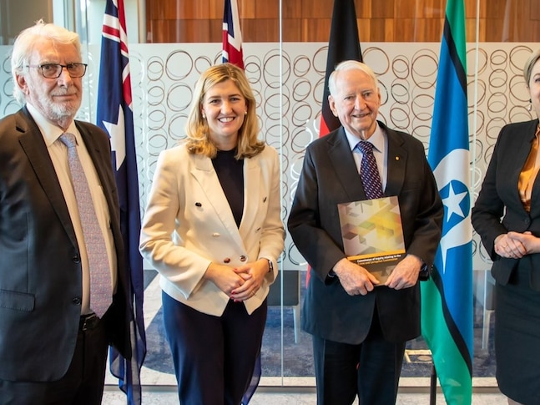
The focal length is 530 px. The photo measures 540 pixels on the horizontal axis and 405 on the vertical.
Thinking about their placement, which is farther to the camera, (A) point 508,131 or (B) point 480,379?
(B) point 480,379

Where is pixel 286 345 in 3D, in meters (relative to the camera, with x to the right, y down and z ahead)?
(0.11, 0.94, 3.47)

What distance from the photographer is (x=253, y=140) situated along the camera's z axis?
205 centimetres

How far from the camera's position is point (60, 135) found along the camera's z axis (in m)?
1.71

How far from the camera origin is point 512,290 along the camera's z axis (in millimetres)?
2188

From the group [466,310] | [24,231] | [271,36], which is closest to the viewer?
[24,231]

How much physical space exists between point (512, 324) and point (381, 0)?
2.01 m

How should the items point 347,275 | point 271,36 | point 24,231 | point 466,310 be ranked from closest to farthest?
point 24,231, point 347,275, point 466,310, point 271,36

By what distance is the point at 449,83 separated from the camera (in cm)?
260

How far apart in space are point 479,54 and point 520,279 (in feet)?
4.95

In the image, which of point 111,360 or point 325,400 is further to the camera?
point 111,360

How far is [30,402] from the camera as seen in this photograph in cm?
161

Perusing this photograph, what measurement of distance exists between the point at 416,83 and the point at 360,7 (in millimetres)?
579

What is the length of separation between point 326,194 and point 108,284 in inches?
33.2

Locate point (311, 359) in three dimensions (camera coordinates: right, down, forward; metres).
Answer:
(0.27, 1.01, 3.41)

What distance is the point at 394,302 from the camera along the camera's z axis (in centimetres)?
198

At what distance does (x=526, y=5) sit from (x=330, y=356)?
7.78 ft

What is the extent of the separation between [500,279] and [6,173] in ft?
6.19

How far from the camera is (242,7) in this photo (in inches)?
123

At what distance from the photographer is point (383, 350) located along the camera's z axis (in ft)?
6.67

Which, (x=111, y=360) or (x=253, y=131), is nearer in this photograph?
(x=253, y=131)

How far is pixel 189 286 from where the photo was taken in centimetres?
190

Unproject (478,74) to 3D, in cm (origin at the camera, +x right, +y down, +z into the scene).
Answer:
(123, -75, 307)
